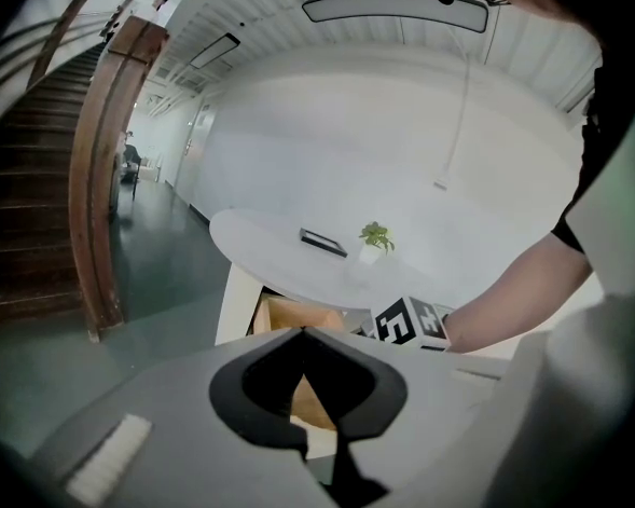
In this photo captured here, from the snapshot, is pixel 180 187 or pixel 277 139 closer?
pixel 277 139

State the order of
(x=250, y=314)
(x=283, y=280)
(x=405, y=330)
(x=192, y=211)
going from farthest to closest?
(x=192, y=211)
(x=250, y=314)
(x=283, y=280)
(x=405, y=330)

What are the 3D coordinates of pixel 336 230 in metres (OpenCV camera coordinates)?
(0.142, -0.173, 1.176)

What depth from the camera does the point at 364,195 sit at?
41.83 inches

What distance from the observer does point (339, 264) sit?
1.362ft

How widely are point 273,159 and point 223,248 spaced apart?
1427mm

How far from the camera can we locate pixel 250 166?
146.0 centimetres

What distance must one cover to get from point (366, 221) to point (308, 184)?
20.95 inches

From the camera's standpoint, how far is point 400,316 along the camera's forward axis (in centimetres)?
18.6

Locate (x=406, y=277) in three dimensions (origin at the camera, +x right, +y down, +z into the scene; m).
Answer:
(0.371, 0.099, 0.633)

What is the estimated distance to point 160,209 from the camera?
1645 mm

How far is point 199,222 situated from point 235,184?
0.83m

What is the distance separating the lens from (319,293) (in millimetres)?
247

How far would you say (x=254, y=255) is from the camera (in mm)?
266

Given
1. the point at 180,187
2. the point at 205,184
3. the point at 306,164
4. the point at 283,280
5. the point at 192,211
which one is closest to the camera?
the point at 283,280

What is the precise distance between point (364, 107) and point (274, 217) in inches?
45.65

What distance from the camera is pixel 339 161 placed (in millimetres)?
1102

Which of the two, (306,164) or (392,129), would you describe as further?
(306,164)

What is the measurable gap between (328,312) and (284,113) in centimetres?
172.7

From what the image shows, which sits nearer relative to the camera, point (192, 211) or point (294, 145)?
point (294, 145)

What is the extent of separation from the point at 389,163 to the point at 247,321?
1179 millimetres

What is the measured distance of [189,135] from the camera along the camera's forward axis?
204.6cm

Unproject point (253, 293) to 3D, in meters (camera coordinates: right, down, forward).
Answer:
(-0.140, 0.090, 0.340)
